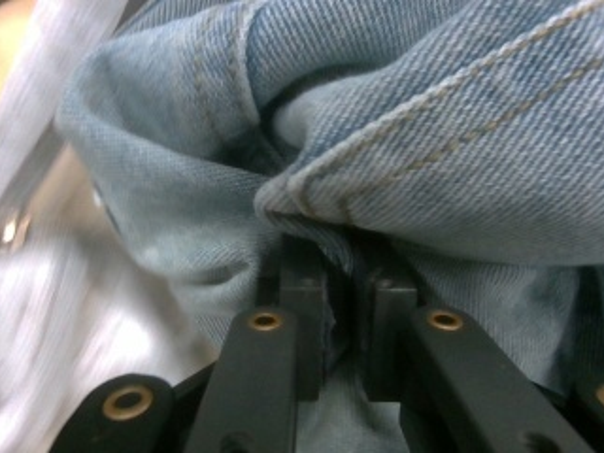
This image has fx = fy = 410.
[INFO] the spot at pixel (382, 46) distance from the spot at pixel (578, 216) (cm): 4.4
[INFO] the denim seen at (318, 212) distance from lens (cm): 7.8
